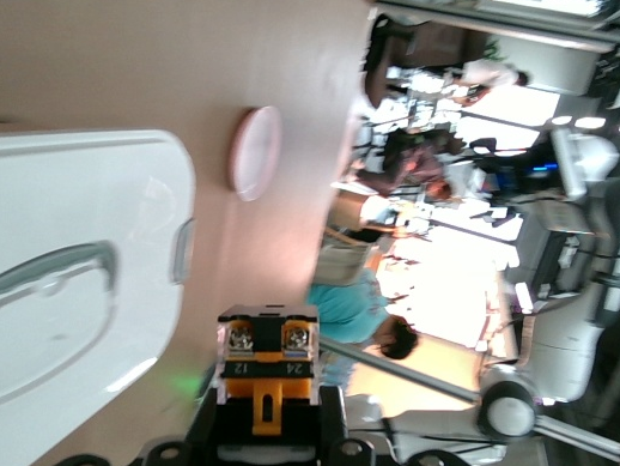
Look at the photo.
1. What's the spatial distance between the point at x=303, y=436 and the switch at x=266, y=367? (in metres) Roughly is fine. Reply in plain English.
The switch at x=266, y=367 lies at a distance from the point at x=303, y=436 of about 0.02m.
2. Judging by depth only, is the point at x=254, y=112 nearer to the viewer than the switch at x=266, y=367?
no
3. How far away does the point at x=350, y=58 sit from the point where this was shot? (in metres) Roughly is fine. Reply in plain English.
The point at x=350, y=58 appears at a camera distance of 1.29m.
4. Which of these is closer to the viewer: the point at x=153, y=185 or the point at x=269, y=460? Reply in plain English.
In the depth comparison of the point at x=153, y=185 and the point at x=269, y=460, the closer one is the point at x=269, y=460.
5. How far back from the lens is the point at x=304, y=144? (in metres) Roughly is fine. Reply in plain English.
The estimated depth of the point at x=304, y=144 from the camera is 1.14m.
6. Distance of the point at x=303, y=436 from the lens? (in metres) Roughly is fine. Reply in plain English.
Measured from the camera, the point at x=303, y=436 is 0.13m away.
